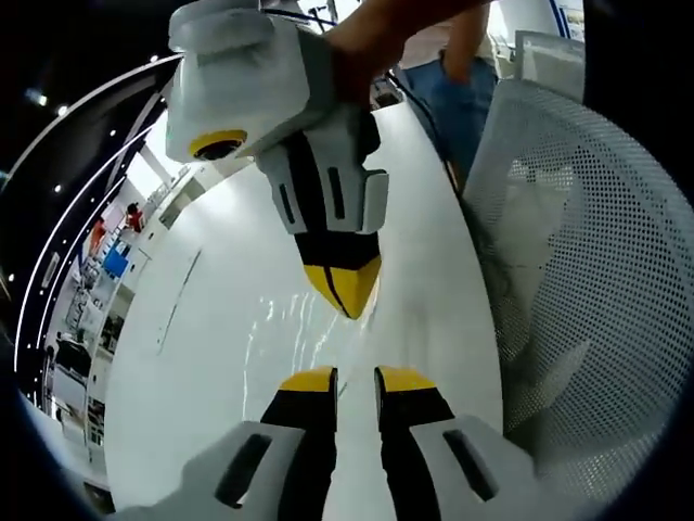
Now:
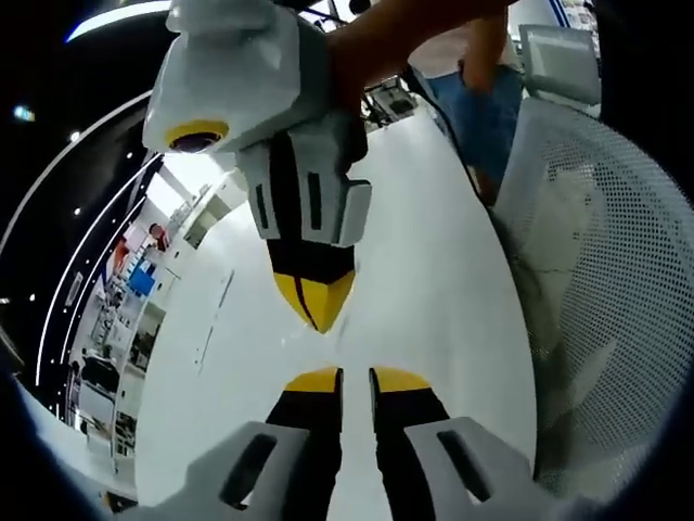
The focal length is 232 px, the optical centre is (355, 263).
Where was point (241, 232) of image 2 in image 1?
[212, 213]
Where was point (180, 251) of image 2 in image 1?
[154, 232]
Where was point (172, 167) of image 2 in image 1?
[154, 148]
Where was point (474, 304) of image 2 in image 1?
[434, 294]
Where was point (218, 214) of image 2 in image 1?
[193, 196]
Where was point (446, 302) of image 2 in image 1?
[405, 290]
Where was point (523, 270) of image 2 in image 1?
[490, 265]
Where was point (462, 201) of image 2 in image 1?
[432, 191]
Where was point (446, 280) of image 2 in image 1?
[406, 268]
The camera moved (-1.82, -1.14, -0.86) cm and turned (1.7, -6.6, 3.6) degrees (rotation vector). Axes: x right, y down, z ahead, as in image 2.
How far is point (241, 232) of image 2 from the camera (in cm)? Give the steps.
Same point in image 1: (212, 213)
Lens distortion: too large to triangulate
Depth: about 73.7 cm
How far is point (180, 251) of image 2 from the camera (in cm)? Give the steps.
Same point in image 1: (154, 232)
Lens distortion: too large to triangulate
Depth: about 195.6 cm
